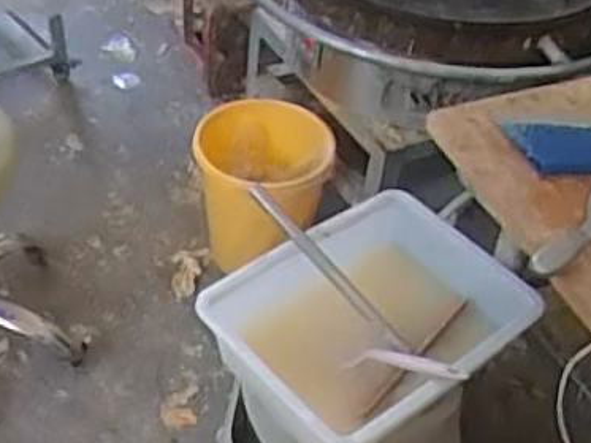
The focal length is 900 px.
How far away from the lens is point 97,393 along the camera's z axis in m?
1.49

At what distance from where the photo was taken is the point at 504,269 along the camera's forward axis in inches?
43.77

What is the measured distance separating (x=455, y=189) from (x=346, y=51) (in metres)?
0.35

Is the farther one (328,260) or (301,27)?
(301,27)

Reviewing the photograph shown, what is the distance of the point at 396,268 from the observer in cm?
115.1

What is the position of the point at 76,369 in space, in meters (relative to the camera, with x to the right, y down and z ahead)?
(-0.372, 0.252, 1.520)

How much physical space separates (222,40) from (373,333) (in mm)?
1041

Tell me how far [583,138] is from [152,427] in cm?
78.4

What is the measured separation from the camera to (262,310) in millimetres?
1122

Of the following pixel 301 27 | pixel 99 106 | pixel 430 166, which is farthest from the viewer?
pixel 99 106

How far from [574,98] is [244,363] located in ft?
1.71

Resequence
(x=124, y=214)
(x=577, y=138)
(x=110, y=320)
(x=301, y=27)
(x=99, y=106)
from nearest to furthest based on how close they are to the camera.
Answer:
(x=577, y=138) < (x=301, y=27) < (x=110, y=320) < (x=124, y=214) < (x=99, y=106)

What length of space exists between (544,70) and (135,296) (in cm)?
81.5

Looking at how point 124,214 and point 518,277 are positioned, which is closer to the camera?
point 518,277

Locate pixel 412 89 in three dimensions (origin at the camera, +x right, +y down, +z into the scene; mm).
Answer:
(175, -197, 1340)

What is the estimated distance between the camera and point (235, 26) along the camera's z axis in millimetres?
1914

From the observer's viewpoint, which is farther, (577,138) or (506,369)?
(506,369)

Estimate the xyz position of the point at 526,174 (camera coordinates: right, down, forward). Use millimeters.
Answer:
(266, -54, 1033)

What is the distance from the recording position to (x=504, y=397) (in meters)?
1.51

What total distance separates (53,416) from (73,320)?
0.22 metres

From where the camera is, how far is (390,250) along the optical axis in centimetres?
115.2

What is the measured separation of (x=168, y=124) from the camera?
1978 millimetres

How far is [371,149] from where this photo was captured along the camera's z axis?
4.560 ft
